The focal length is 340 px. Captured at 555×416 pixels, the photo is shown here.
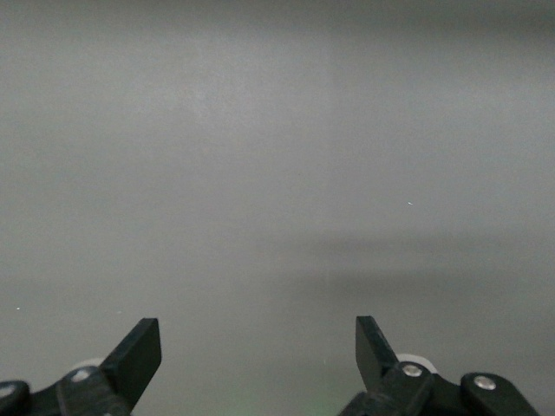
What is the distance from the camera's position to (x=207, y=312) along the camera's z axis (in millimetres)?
608

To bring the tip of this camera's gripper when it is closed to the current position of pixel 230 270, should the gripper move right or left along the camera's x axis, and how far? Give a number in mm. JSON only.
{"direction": "left", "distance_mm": 78}

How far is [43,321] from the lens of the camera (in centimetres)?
61.7

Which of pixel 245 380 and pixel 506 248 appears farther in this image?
pixel 245 380

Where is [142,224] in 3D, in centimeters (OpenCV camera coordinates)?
(-23.8, 2.1, 58.1)

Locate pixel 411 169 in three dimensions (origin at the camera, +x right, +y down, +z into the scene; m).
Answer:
(0.218, -0.070, 0.556)

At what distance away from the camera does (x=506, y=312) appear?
59.7 centimetres

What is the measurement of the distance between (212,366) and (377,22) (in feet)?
2.155

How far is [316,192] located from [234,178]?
14.0 centimetres

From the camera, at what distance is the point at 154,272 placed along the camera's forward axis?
596 mm

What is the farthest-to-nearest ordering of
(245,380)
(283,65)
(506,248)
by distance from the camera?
1. (245,380)
2. (506,248)
3. (283,65)

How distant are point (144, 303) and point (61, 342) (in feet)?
0.601

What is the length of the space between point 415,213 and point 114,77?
1.787 ft

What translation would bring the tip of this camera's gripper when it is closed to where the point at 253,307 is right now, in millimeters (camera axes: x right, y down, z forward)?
(-37, 110, 440)

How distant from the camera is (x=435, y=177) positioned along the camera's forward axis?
0.558 m

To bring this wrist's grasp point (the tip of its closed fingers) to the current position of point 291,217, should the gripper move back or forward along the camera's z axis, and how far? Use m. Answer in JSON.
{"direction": "forward", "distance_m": 0.410}

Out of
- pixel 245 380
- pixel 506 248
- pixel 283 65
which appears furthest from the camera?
pixel 245 380

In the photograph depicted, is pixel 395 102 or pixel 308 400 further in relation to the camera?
pixel 308 400

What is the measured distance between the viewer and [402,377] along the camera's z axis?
102 millimetres

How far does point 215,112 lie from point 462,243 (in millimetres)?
473

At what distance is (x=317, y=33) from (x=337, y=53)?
43 millimetres

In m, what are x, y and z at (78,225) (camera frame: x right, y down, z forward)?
(-0.353, 0.025, 0.584)

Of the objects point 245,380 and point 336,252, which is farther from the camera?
point 245,380

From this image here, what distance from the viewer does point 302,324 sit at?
60.8cm

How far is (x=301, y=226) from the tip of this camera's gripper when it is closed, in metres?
0.416

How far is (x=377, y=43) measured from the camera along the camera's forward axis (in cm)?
52.3

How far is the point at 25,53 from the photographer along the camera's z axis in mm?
534
